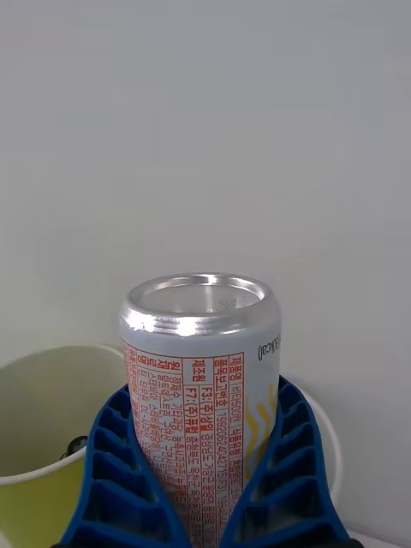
Q1. How much is the distance from the point at x=355, y=357 to the point at x=266, y=58 (millimetres)? Roughly is fine.
A1. Approximately 285 mm.

Q2. How much is the distance from the point at x=19, y=312 to the point at x=215, y=235 (millimetres)? Roughly is fine.
A2. Approximately 334 mm.

Q3. How much is the distance from the point at x=399, y=58 to the point at x=217, y=180 (millimetres)? Roughly is fine.
A3. Approximately 166 mm.

Q4. Does the camera see the point at x=19, y=312 from a shorter distance than the point at x=215, y=235?
A4. Nope.

Q5. For the point at x=355, y=357 and the point at x=399, y=58, how much farther from the camera is the first (millimetres)? Roughly is fine.
A5. Approximately 90 mm.

Q6. please estimate depth for the point at x=266, y=58
Give it in millimetres. Roughly is fine.
A6. Approximately 274 mm.

Q7. In this image, is the point at x=342, y=93 over 100 mm away from the camera?
A7. Yep.

